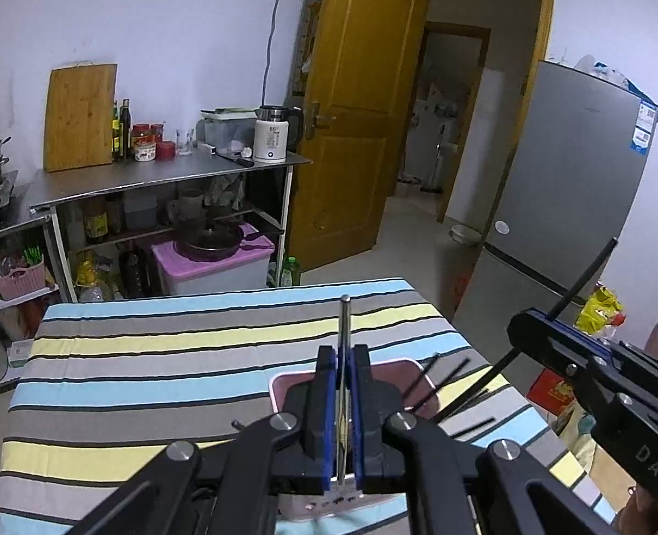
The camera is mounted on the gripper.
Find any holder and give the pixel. column 424, row 387
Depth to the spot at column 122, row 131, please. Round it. Somewhere near 116 centimeters.
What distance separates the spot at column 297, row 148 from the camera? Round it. I'd estimate 155 centimeters.
